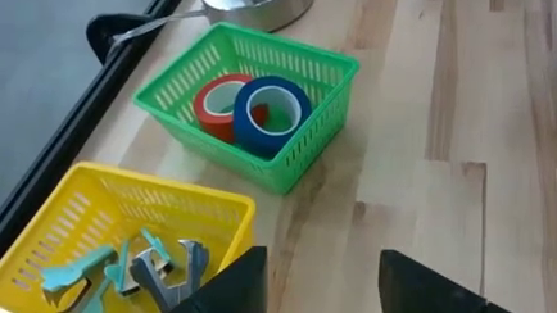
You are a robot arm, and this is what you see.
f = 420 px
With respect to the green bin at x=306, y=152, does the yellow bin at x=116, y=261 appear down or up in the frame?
down

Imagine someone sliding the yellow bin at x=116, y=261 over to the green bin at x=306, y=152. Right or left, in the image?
right

